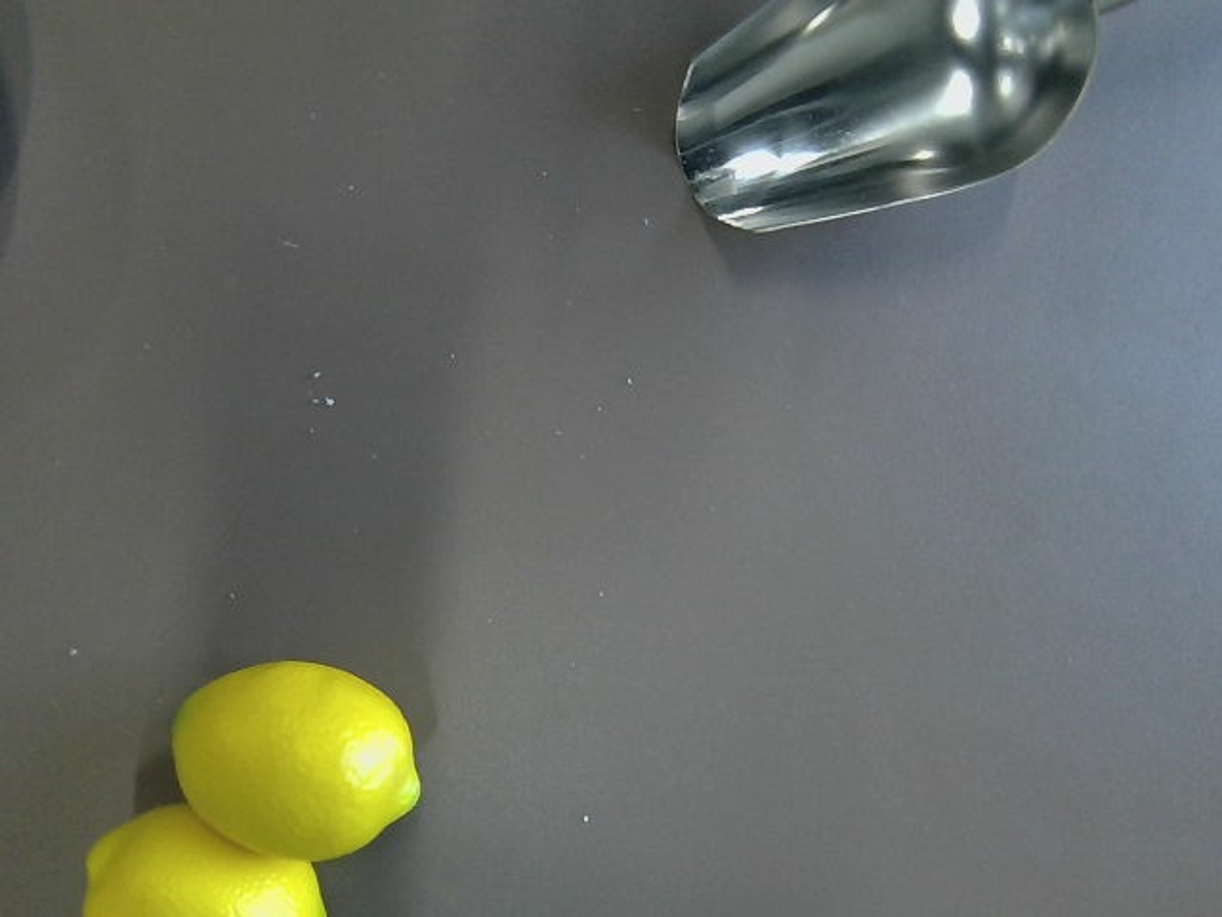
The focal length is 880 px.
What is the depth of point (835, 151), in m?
0.33
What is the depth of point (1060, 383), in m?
0.36
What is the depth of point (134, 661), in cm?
35.3
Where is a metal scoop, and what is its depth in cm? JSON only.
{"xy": [833, 109], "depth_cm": 32.7}
